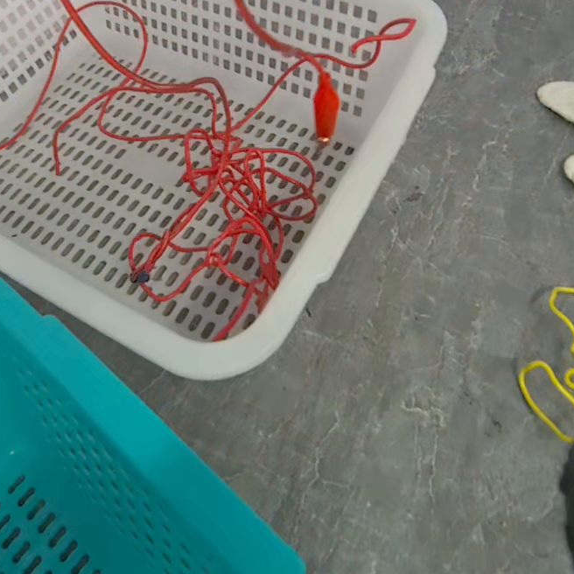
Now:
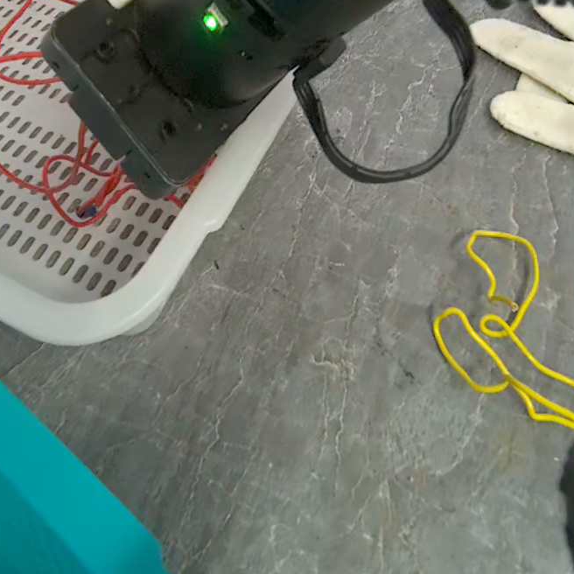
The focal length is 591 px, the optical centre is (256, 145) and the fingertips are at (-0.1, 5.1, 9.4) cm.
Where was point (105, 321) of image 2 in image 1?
[232, 359]
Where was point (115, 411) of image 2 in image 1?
[221, 446]
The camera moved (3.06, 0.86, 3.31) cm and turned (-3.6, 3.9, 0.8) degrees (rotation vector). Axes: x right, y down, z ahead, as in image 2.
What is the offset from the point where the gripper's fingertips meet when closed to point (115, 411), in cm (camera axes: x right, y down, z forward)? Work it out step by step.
Same point in image 1: (221, 446)
Lens distortion: small
Corrected for the turn = (221, 446) rotated by (3.6, -3.9, -0.8) degrees = (186, 403)
Shift in x = 186 − 115 = 71 px
Pixels from centre = 186 − 256 = -70 px
Depth = (focal length × move right − pixels from centre × move ahead) / shift = (591 × 3.06 − (-70) × 3.31) / 71 = (1808.46 − (-231.7)) / 71 = 2040.16 / 71 = 28.7 cm
Right of the camera ≈ -6.9 cm
Down from the camera ≈ 12.1 cm
From the fingertips = (right, down, depth) − fingertips = (-6.9, 12.1, 28.7) − (-0.1, 5.1, 9.4) = (-6.8, 7.0, 19.3) cm
Would the fingertips close on that exact spot? no
